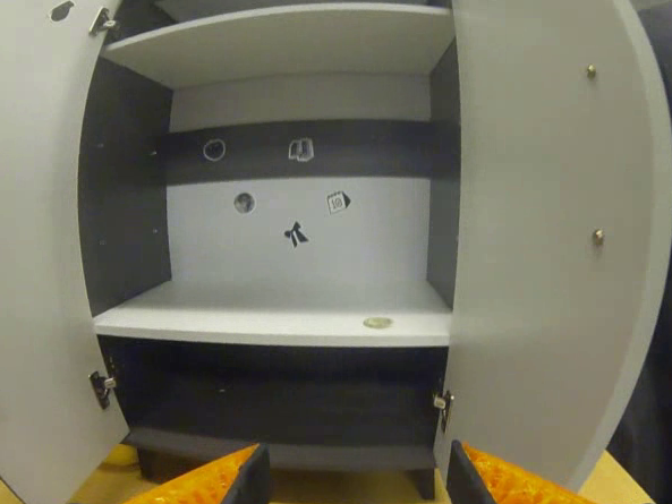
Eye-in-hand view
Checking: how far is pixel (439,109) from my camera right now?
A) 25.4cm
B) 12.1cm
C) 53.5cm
C)
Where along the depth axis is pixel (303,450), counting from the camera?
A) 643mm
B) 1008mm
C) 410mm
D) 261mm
C)
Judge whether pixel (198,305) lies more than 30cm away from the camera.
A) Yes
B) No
A)
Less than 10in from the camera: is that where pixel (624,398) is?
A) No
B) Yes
B)
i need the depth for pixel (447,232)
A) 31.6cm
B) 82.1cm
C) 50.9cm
C)
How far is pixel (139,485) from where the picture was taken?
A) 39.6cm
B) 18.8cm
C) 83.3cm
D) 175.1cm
A)
